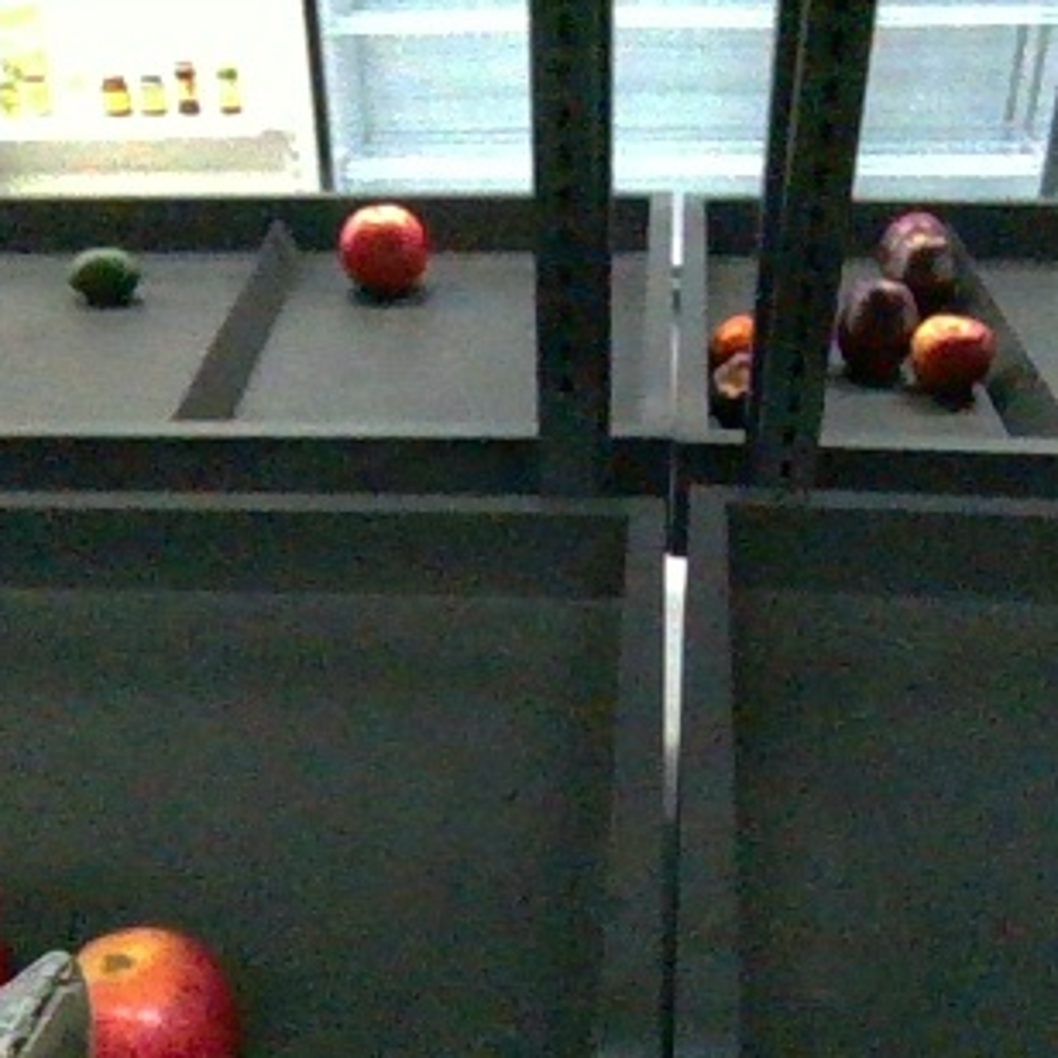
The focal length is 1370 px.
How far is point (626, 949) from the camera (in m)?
0.605
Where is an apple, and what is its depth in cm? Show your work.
Position in the image: (383, 249)
Edges: (384, 204), (384, 300)
Span in the image = 300 - 204 = 96 px
Physical span ≈ 10.1 cm
Distance from the camera = focal length × physical span / span in the image = 1370 × 10.1 / 96 = 144.1 cm
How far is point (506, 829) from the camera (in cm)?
76.1
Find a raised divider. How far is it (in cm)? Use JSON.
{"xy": [671, 901], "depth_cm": 66.4}
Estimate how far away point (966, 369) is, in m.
1.218
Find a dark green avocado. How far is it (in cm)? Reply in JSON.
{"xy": [108, 276], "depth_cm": 148.8}
